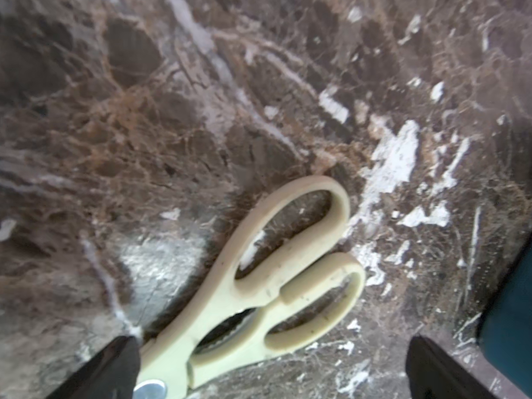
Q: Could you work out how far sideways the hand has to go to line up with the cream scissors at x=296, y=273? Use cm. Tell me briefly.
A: Around 1.2 centimetres to the right.
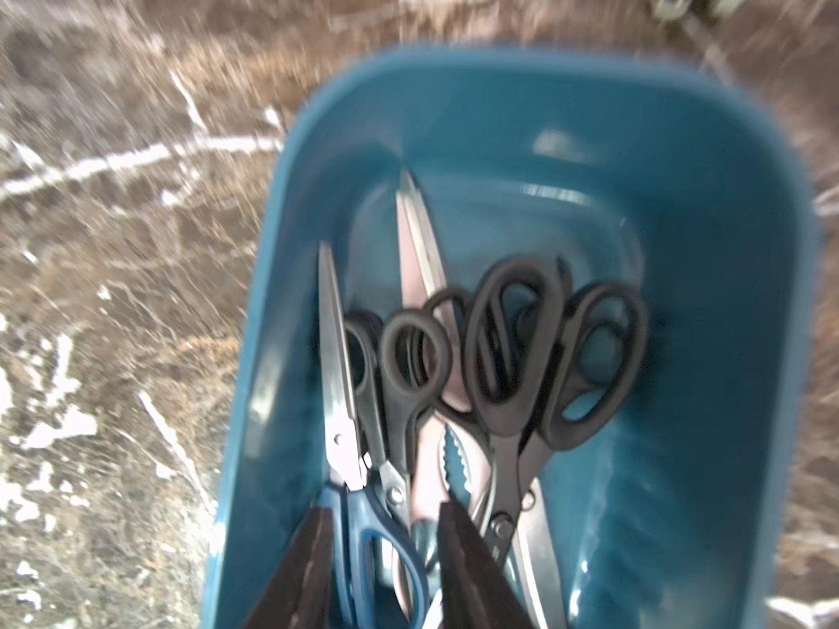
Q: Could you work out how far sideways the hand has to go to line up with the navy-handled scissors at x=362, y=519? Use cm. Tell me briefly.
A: Around 1.2 centimetres to the left.
